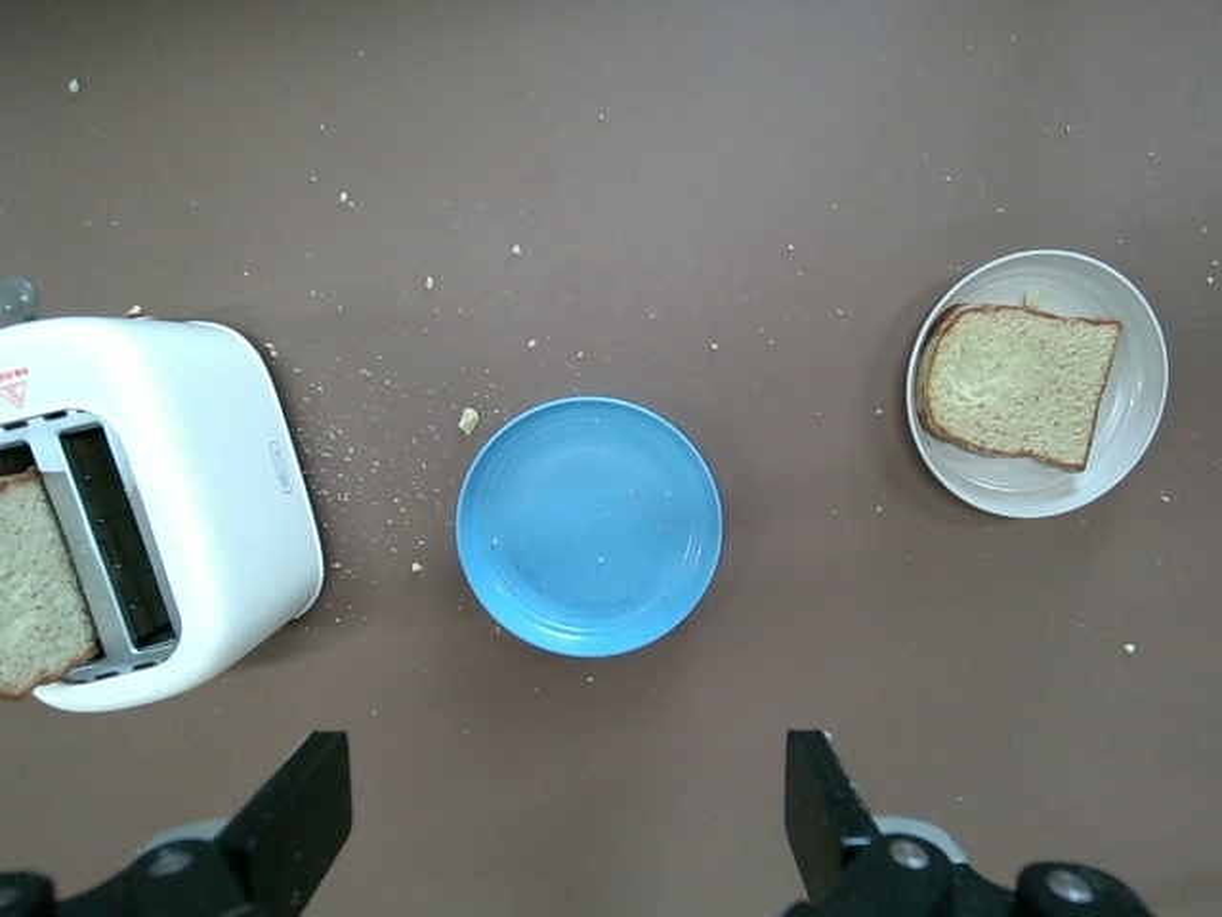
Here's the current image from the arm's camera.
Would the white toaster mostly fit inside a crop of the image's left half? Yes
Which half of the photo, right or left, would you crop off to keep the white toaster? Right
